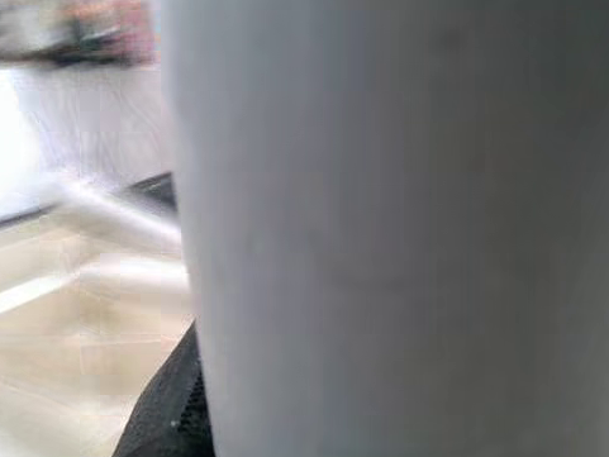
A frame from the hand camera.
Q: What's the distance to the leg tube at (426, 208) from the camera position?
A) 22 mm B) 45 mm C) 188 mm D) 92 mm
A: B) 45 mm
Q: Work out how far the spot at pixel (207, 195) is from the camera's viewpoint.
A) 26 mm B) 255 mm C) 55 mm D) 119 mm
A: C) 55 mm
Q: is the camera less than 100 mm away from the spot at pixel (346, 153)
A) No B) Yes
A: B) Yes
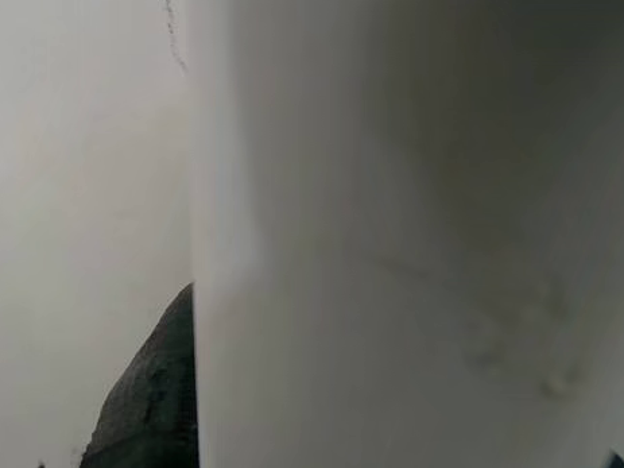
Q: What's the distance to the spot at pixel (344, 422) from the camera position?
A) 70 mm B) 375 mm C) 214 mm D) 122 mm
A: A) 70 mm
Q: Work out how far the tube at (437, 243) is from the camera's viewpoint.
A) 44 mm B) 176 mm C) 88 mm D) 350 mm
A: C) 88 mm
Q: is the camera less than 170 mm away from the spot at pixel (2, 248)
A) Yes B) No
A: B) No
